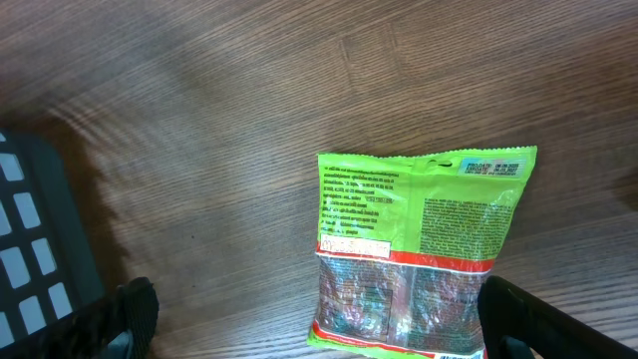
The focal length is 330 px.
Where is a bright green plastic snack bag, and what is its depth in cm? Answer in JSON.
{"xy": [400, 229], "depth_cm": 22.3}
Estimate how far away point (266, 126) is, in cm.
25.7
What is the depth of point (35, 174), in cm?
25.4
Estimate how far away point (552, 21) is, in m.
0.221
